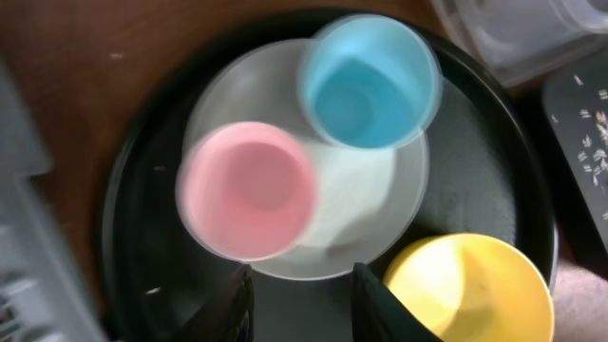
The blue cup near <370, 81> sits 23 cm from the camera.
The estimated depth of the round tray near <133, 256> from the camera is 26 cm.
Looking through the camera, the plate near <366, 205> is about 26 cm away.
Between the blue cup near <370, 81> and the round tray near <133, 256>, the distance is 24 cm.
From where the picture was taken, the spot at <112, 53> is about 26 cm away.
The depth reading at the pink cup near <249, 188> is 25 cm.
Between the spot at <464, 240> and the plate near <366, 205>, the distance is 8 cm.
